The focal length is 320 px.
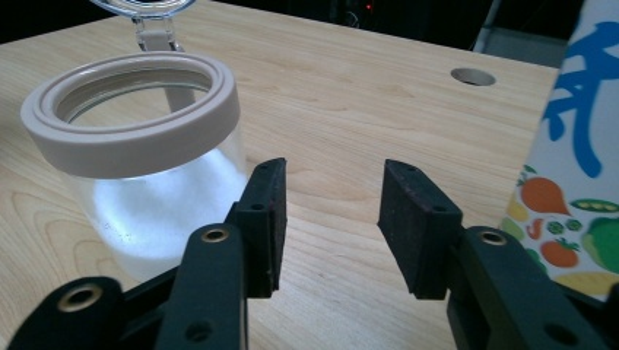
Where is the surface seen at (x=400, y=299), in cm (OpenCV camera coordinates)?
(4.6, 6.3, 15.9)

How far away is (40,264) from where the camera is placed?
6.71 inches

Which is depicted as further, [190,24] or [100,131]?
[190,24]

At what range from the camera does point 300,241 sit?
0.185 metres

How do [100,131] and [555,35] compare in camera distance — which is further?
[555,35]

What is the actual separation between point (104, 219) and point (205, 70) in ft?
0.252

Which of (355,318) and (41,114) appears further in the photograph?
(355,318)

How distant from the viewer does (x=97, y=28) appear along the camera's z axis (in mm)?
475

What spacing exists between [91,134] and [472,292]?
0.386 feet

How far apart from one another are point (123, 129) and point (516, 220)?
0.474 ft

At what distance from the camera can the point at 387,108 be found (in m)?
0.304

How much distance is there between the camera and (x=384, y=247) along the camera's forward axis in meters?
0.183

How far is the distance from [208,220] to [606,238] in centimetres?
14.7

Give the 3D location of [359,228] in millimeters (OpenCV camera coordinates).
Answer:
(31, 32, 193)

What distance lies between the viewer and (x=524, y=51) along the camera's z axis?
1.326 metres

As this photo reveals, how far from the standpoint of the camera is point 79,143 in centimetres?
10.0

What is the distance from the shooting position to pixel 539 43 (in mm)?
1285
